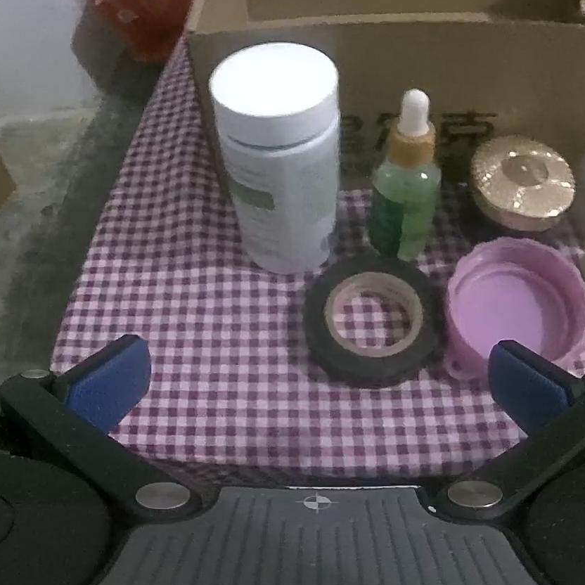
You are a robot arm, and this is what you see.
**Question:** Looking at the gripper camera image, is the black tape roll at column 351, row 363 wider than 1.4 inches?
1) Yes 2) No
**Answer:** 1) Yes

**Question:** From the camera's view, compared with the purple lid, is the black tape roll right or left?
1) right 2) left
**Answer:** 2) left

